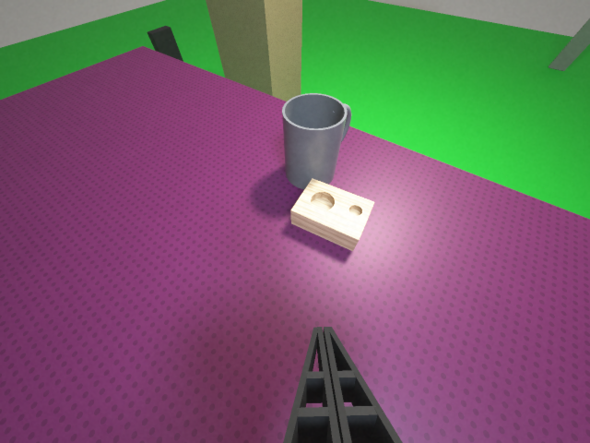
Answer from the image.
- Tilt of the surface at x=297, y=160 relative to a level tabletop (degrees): 90°
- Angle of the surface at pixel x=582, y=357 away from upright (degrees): 90°
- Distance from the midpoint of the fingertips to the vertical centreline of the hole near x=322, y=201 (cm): 15.7 cm
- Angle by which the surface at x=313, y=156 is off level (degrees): 90°
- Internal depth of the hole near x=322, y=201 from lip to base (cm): 1.2 cm
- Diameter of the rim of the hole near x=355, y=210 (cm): 1.6 cm
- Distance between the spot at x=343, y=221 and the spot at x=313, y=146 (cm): 9.4 cm
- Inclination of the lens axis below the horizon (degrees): 58°
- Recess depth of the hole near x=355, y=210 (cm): 0.8 cm
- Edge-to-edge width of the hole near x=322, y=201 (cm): 3.0 cm
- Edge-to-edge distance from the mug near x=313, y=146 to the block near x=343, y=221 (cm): 0.5 cm
